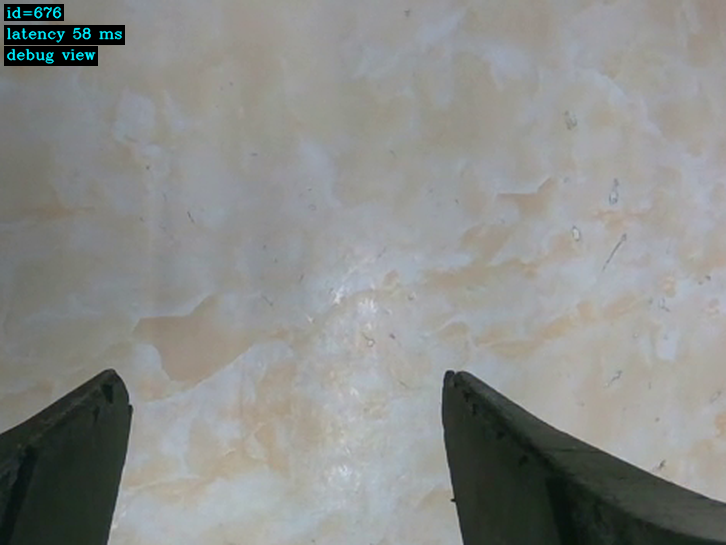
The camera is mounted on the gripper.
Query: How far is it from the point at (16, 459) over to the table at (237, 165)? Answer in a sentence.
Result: The straight-line distance between the point at (16, 459) and the table at (237, 165) is 15.9 centimetres.
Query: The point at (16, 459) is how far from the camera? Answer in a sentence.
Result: The distance from the camera to the point at (16, 459) is 8.6 centimetres.
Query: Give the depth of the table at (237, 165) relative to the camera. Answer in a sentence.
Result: The depth of the table at (237, 165) is 23.2 centimetres.
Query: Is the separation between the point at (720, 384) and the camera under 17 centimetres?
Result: no
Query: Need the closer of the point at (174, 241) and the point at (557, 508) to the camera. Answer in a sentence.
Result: Comparing how far the point at (174, 241) and the point at (557, 508) are from the camera, the nearer is the point at (557, 508).
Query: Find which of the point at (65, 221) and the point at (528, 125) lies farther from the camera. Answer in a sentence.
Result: As for the point at (65, 221) and the point at (528, 125), the farther away is the point at (528, 125).
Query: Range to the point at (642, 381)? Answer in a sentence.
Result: From the lens, the point at (642, 381) is about 31.4 centimetres away.
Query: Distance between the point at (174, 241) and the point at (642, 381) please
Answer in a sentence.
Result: Taking depth into account, the point at (174, 241) and the point at (642, 381) are 21.9 centimetres apart.
